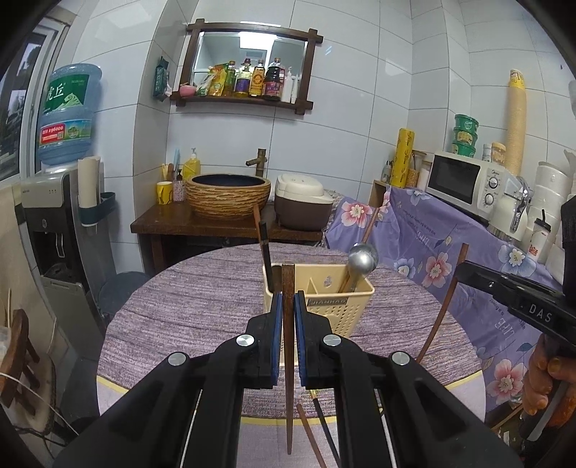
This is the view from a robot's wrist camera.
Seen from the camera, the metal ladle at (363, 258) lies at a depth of 305 millimeters.
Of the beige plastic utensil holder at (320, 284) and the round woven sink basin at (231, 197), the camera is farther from the round woven sink basin.
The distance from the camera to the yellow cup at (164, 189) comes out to 943 millimeters.
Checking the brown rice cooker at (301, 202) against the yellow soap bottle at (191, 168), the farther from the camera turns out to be the yellow soap bottle.
